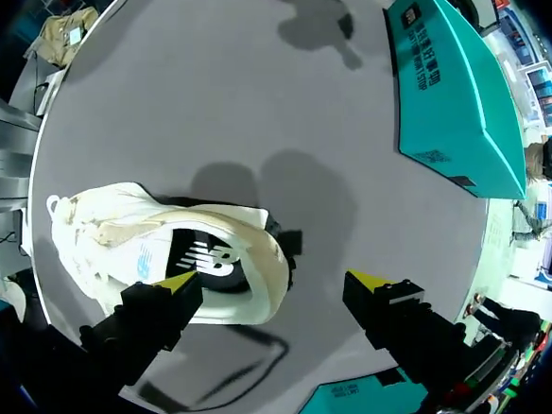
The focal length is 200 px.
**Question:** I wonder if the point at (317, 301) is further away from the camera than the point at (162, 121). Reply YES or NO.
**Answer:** YES

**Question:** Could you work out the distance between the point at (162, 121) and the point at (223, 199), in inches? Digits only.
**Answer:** 4.8

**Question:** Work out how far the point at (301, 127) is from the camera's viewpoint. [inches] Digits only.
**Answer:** 8.5

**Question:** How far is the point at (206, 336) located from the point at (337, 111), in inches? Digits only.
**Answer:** 13.1

